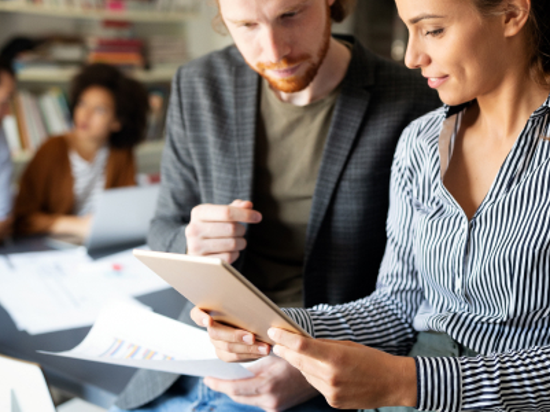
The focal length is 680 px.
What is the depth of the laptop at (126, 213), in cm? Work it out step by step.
Edges: (90, 250), (158, 186)
Physical span ≈ 29.7 cm
Span in the image = √((158 - 90)² + (250 - 186)²) = 93 px
Depth = focal length · physical span / span in the image = 680 · 29.7 / 93 = 217.2 cm
